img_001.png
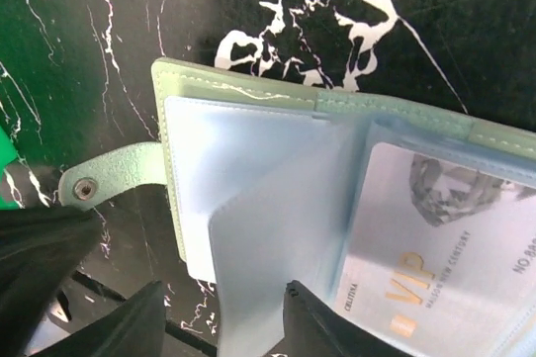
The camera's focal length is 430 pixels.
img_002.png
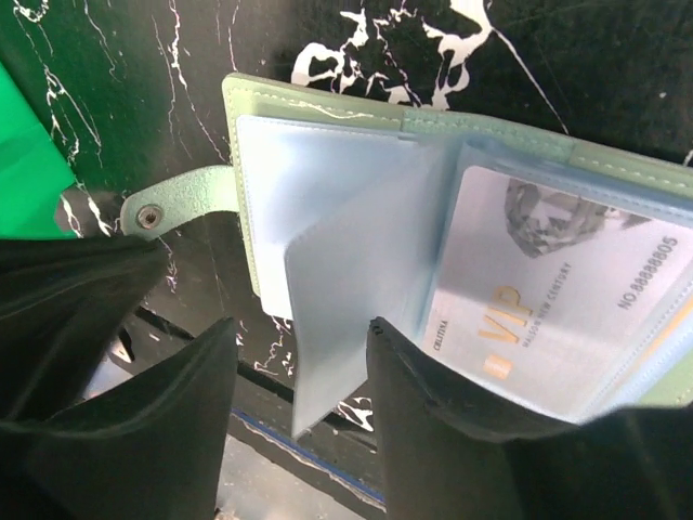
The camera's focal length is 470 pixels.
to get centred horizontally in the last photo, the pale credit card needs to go left.
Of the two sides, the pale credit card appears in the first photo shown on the right.
